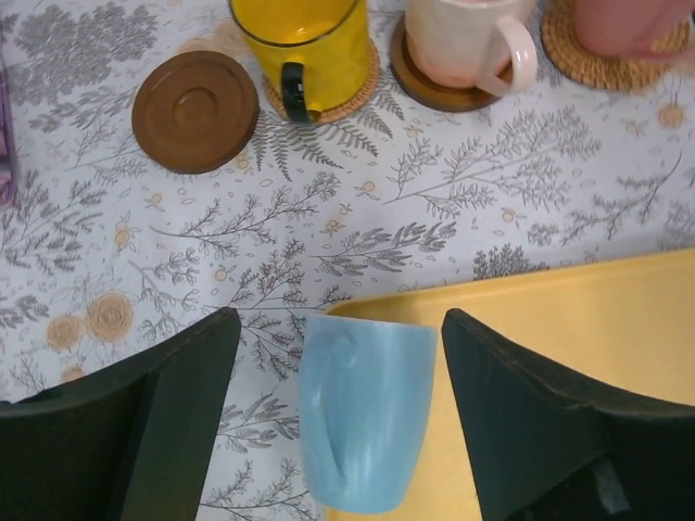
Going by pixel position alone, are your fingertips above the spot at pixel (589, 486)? Yes
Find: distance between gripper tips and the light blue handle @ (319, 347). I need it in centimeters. 8.1cm
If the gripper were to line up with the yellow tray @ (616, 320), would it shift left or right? Right
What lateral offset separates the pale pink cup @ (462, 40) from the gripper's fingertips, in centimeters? 7.6cm to the right
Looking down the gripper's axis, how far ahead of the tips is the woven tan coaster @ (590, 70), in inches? 9.5in
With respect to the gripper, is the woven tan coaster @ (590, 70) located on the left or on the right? Right
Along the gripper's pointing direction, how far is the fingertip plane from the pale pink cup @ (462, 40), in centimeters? 20.1cm
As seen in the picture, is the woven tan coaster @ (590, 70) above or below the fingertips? Above
